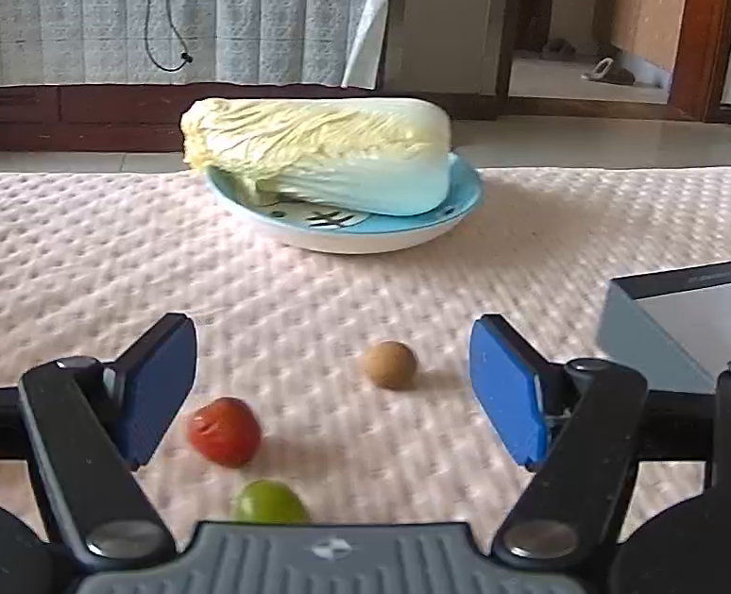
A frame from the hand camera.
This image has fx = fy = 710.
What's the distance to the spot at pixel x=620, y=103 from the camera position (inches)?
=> roughly 104.3 in
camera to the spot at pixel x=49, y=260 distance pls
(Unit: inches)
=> roughly 16.7 in
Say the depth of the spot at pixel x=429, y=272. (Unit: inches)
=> roughly 18.2 in
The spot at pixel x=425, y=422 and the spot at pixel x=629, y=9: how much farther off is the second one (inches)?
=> roughly 109.9 in
